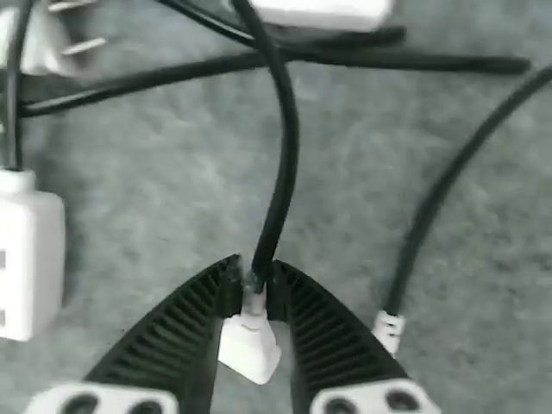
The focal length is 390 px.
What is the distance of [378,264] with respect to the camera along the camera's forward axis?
147 mm

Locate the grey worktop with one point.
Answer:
(172, 189)

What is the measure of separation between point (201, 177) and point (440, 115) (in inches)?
3.39

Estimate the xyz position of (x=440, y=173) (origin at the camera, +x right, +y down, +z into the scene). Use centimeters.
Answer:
(6.0, -1.1, 13.9)

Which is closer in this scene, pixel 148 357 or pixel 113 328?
pixel 148 357

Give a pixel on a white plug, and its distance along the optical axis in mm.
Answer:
(247,343), 129 mm

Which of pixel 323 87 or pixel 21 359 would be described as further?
pixel 21 359

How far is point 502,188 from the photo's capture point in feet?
0.46

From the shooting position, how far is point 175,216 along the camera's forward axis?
146 millimetres

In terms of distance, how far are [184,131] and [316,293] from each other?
7.3 centimetres

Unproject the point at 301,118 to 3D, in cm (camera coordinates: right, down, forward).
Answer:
(1.0, -3.0, 13.6)

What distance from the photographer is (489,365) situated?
0.15 metres

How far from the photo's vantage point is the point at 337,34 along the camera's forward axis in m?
0.13

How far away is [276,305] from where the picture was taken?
11.6cm

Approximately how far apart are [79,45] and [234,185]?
70mm

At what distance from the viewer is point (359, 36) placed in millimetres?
128

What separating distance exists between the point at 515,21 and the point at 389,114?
4.9cm

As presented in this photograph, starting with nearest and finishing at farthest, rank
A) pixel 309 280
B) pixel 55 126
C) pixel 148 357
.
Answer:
pixel 148 357
pixel 309 280
pixel 55 126

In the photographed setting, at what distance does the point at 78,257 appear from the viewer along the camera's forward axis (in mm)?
151
